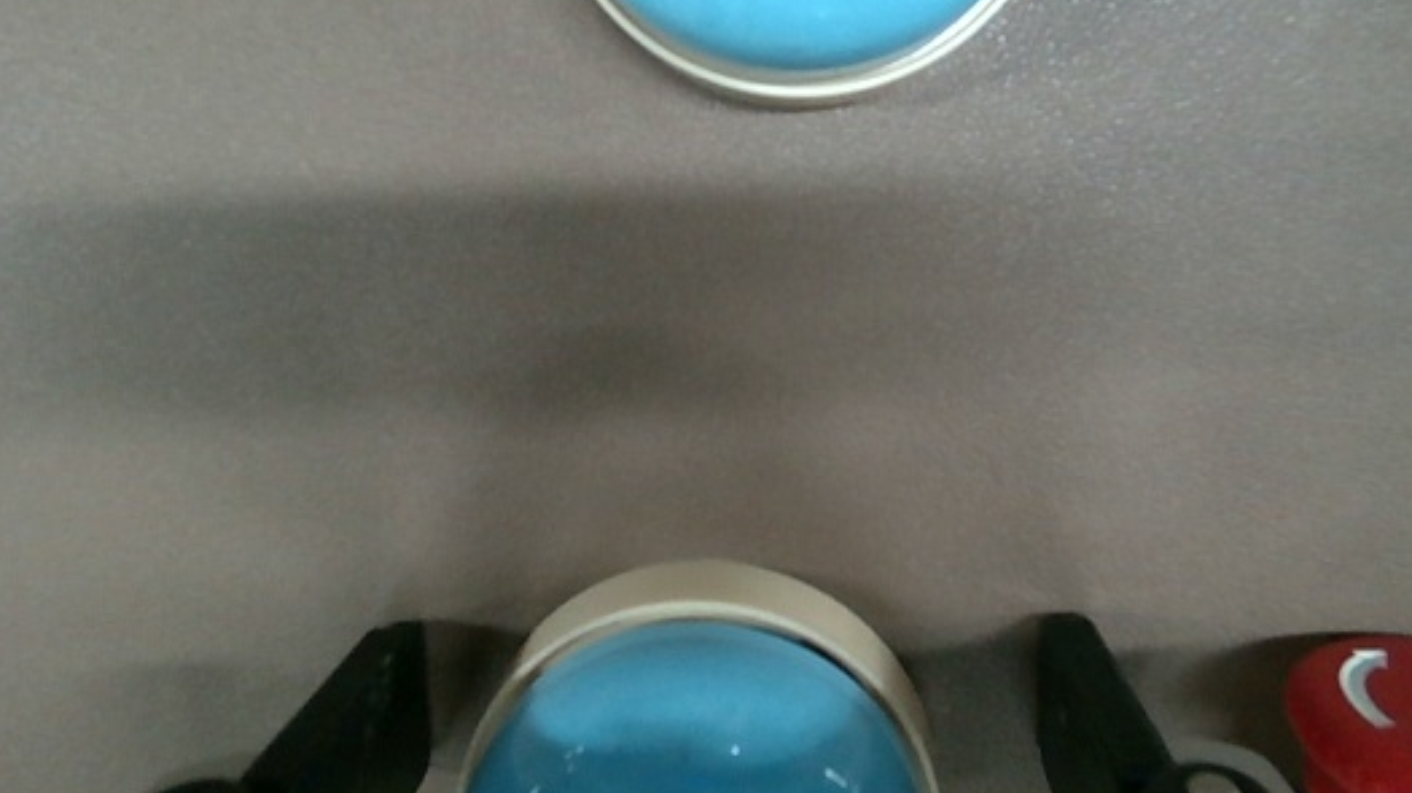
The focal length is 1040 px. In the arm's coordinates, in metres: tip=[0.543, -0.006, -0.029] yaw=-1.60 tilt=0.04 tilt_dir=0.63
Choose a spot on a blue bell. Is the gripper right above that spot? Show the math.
Blue bell: pixel (697, 735)
Where the gripper would land: (731, 643)
Error right in the picture ≈ 0.001 m
Error up in the picture ≈ 0.012 m (as if seen from straight overhead; perspective puts the point's pixel below the landing spot)
Picture right, in the arm's axes = (cos(yaw), sin(yaw)) = (cos(-1.60), sin(-1.60)) = (-0.029, -1.000)
Picture up, in the arm's axes = (-sin(yaw), cos(yaw)) = (1.000, -0.029)
Move = error right · picture right + error up · picture up = 0.001 · (-0.029, -1.000) + 0.012 · (1.000, -0.029) = (0.012, -0.001) m
Goal = tip + move = (0.543, -0.006) + (0.012, -0.001) = (0.555, -0.007) m
Length of the move = √(0.012² + (-0.001)²) = 0.012 m
Lined up (within 0.02 m)? 0.012 < 0.02, so yes
